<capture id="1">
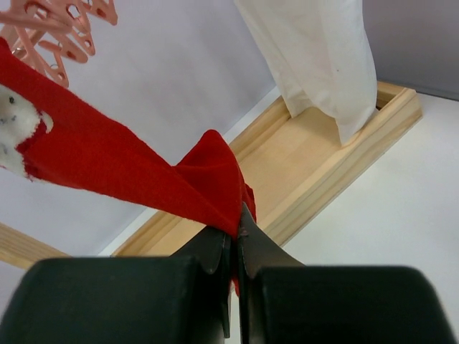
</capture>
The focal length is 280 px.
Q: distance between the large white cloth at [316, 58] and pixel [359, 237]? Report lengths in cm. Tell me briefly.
25.9cm or so.
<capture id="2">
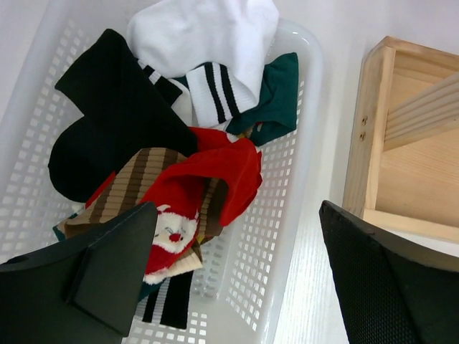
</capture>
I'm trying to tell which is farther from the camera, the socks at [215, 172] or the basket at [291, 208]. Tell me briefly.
That's the basket.
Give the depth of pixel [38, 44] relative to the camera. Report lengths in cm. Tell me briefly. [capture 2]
Maybe 25.0cm.
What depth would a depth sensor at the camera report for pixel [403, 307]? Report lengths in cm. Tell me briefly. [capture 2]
7.4cm or so.
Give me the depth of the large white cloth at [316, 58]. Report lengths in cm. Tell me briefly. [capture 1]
I'd say 41.2cm.
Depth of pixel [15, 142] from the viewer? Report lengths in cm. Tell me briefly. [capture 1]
11.7cm, roughly.
